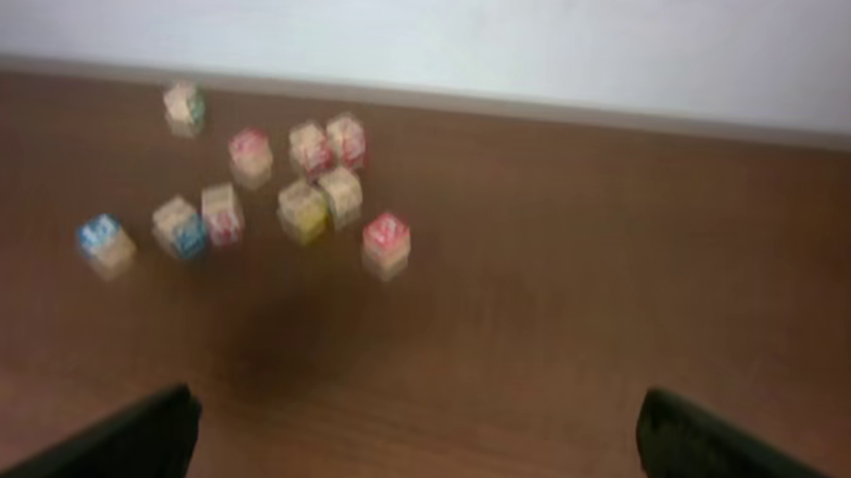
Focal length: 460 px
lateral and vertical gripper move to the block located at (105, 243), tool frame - 276 millimeters left, 100 millimeters down
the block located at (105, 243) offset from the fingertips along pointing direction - 292 millimeters
